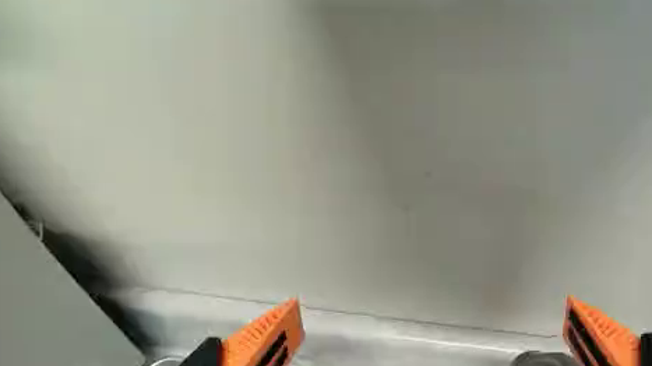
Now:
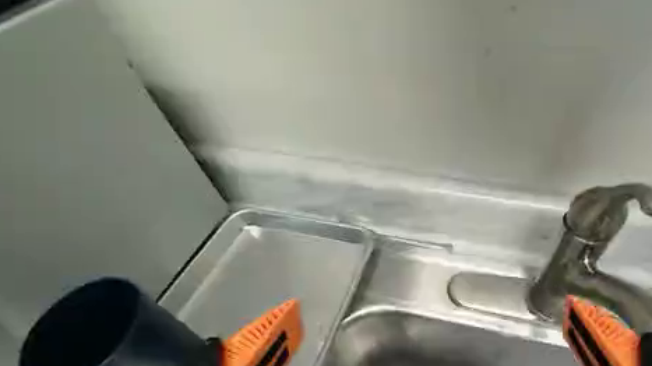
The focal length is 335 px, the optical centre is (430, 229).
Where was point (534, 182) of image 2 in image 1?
[479, 321]
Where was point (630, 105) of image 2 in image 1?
[559, 253]
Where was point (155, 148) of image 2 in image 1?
[54, 312]
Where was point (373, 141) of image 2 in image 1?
[306, 285]
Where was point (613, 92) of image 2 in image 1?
[540, 243]
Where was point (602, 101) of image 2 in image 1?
[531, 250]
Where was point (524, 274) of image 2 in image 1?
out of view
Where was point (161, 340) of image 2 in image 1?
out of view
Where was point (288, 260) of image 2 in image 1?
out of view
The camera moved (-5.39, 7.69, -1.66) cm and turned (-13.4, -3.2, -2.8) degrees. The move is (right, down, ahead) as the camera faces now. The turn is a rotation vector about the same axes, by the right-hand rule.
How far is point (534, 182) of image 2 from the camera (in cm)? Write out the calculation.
Same point in image 1: (479, 321)
Lens distortion: small
Corrected for the turn = (479, 321) rotated by (13.4, 3.2, 2.8) degrees = (494, 244)
Shift in y = 244 − 182 = 62 px
Pixels from centre = 244 − 229 = 15 px
Depth = (focal length × move down − pixels from centre × move ahead) ÷ shift = (335 × 7.69 − 15 × (-1.66)) ÷ 62 = (2576.15 − (-24.9)) ÷ 62 = 2601.05 ÷ 62 = 42.0 cm
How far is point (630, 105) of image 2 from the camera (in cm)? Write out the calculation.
Same point in image 1: (559, 253)
Lens distortion: small
Corrected for the turn = (559, 253) rotated by (13.4, 3.2, 2.8) degrees = (583, 181)
Shift in y = 181 − 105 = 76 px
Pixels from centre = 181 − 229 = -48 px
Depth = (focal length × move down − pixels from centre × move ahead) ÷ shift = (335 × 7.69 − (-48) × (-1.66)) ÷ 76 = (2576.15 − 79.68) ÷ 76 = 2496.47 ÷ 76 = 32.8 cm
